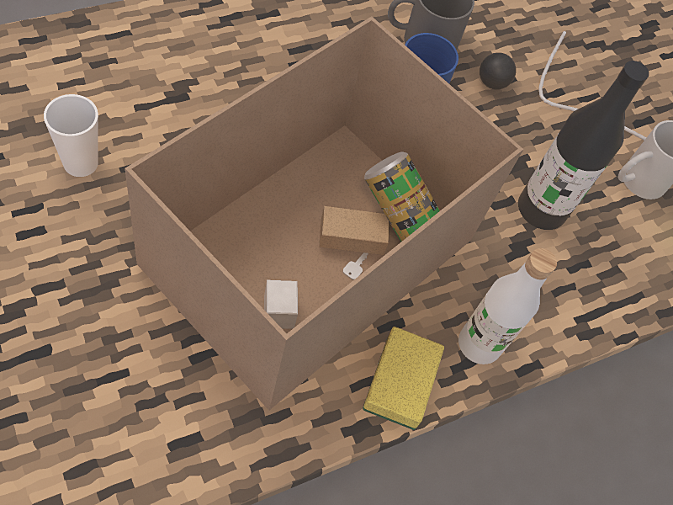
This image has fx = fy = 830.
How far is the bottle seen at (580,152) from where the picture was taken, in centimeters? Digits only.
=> 105.5
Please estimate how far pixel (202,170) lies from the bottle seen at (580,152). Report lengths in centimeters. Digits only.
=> 47.5
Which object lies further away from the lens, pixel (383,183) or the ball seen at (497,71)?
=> ball seen at (497,71)
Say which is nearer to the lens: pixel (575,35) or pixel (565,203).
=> pixel (565,203)
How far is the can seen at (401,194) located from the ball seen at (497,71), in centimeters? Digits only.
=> 33.0
